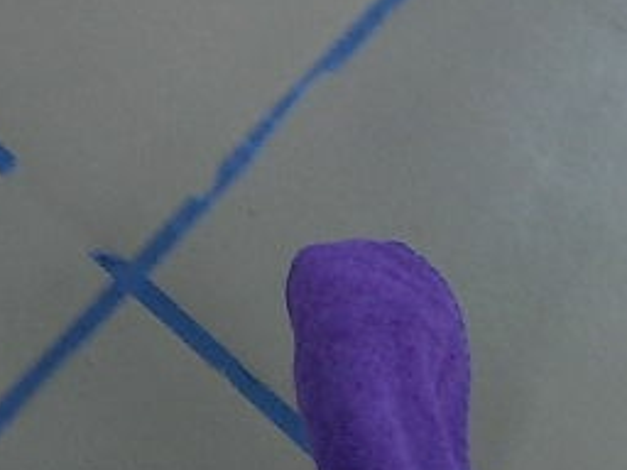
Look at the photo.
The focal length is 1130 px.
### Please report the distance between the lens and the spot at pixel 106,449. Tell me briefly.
Looks like 48.4 cm.

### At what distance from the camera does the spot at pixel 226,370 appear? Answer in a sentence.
I'd estimate 49.5 cm.

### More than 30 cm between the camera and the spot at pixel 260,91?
Yes

